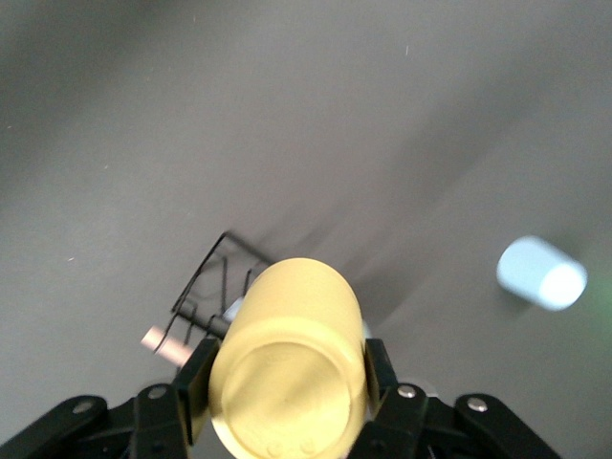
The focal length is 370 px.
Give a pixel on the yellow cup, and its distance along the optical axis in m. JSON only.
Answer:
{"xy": [287, 360], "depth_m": 0.129}

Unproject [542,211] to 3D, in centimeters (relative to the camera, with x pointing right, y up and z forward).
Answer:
(32.8, 2.7, 51.5)

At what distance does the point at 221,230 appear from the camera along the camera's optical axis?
1.577 ft

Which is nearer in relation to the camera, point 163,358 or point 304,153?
point 304,153

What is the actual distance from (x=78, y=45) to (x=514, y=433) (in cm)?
51.6

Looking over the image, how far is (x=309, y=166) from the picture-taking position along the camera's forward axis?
0.470 metres

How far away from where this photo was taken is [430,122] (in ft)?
1.540

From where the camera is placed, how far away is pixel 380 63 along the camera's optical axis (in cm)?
44.6

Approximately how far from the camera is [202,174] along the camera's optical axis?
0.460m

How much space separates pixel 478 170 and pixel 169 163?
399 millimetres

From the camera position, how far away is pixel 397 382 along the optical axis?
122 millimetres

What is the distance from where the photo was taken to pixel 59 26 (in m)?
0.406

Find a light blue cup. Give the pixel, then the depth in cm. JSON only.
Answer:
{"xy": [542, 273], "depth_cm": 45.5}

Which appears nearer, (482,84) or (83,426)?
(83,426)

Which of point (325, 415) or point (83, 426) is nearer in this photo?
point (83, 426)

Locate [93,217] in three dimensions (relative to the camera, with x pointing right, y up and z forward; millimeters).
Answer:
(-270, 17, 461)

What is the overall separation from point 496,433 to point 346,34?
0.444m

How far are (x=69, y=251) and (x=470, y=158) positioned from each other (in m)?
0.535

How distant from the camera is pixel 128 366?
0.517 metres
